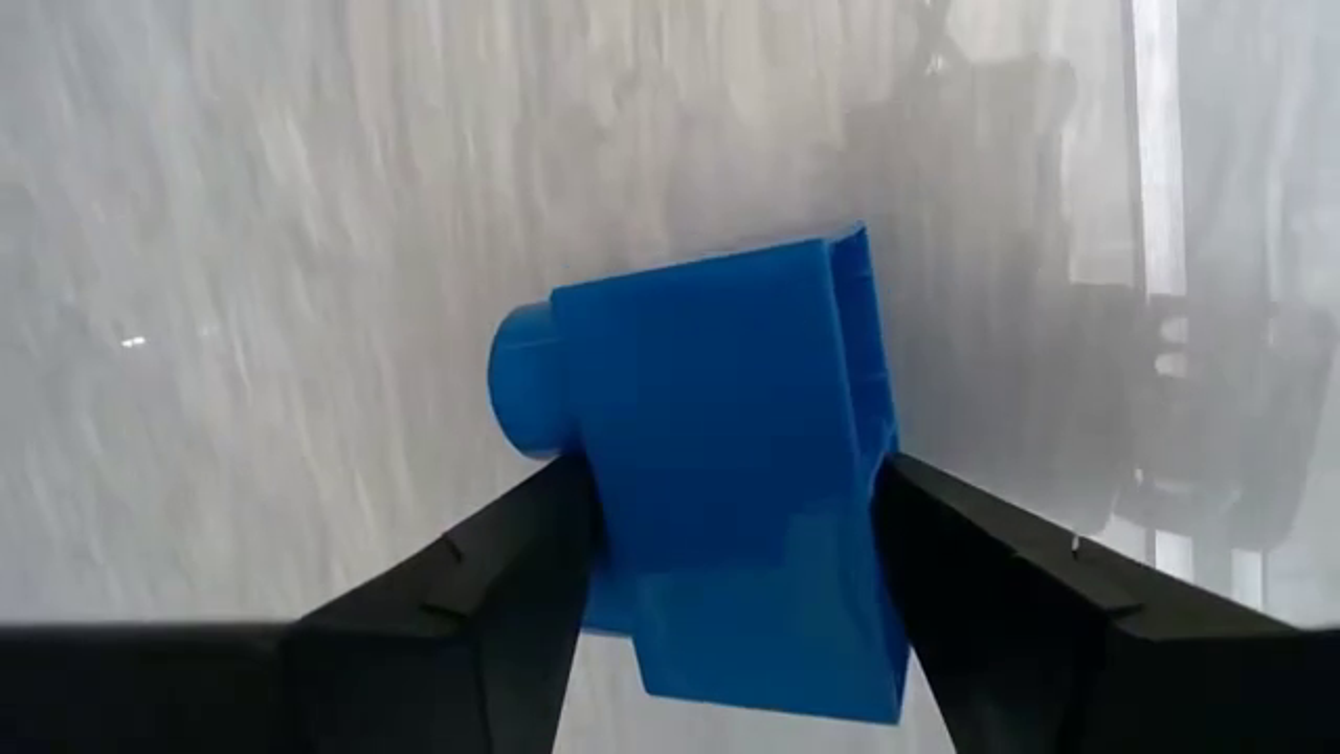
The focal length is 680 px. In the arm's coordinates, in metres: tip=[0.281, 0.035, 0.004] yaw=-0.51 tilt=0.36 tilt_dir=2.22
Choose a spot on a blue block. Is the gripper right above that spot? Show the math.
Blue block: at (721, 453)
Where the gripper would land: (732, 492)
Offset right in the image ~ 0.003 m
Offset up in the image ~ 0.014 m
Image right, in the arm's axes = (cos(yaw), sin(yaw)) = (cos(-0.51), sin(-0.51)) = (0.873, -0.488)
Image up, in the arm's axes = (-sin(yaw), cos(yaw)) = (0.488, 0.873)
Move = offset right * image right + offset up * image up = 0.003 * (0.873, -0.488) + 0.014 * (0.488, 0.873) = (0.009, 0.011) m
New position = tip + move = (0.281, 0.035) + (0.009, 0.011) = (0.290, 0.046) m
Distance to move = sqrt(0.009**2 + 0.011**2) = 0.014 m
Lined up (within 0.02 m)? 0.014 < 0.02, so yes
